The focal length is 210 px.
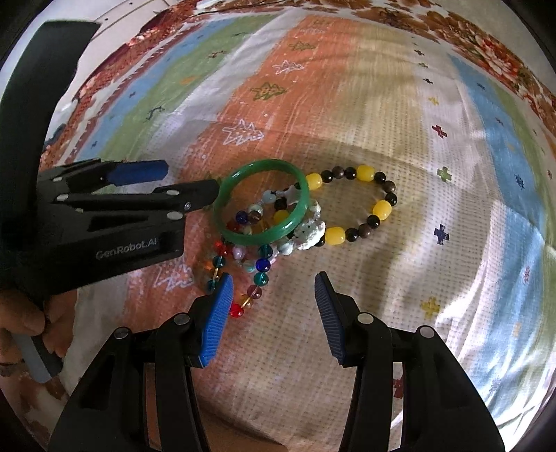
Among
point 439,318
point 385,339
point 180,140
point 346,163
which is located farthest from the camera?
point 180,140

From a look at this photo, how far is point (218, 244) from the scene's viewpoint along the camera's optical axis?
153mm

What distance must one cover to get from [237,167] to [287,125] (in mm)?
61

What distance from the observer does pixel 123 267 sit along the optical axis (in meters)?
0.07

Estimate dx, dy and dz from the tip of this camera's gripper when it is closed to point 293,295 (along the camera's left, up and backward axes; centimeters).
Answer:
(-0.9, -0.8, -0.5)

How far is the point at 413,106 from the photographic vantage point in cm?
16.9

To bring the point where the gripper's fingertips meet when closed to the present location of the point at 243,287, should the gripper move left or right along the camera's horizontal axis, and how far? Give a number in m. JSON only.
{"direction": "left", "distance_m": 0.024}

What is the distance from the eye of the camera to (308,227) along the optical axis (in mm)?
134

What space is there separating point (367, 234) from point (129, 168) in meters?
0.18

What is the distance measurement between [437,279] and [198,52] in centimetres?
47.0

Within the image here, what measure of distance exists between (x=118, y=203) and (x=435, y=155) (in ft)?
0.77

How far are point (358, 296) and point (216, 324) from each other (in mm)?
90

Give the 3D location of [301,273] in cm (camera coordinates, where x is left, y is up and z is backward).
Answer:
(-1.6, -3.0, -13.8)

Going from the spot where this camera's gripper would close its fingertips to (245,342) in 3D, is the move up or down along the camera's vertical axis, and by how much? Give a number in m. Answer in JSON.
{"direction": "down", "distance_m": 0.040}

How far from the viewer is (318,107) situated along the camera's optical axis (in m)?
0.18

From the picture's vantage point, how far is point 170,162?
18.4cm

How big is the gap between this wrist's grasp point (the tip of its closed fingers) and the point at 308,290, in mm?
20

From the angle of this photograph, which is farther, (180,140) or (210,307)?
(180,140)

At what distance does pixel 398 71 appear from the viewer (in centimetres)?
19.4

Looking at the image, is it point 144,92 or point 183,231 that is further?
point 144,92

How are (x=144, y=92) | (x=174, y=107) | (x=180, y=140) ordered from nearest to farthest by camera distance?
(x=180, y=140)
(x=174, y=107)
(x=144, y=92)

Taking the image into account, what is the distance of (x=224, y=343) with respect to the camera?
12.8 centimetres

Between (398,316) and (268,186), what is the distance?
0.14m

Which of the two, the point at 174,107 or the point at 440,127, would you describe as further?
the point at 174,107

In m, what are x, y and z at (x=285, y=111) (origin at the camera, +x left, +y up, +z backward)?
(-0.008, 0.114, -0.187)

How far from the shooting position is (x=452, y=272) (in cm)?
11.7

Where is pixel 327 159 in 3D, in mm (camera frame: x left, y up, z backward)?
(-41, 55, -162)
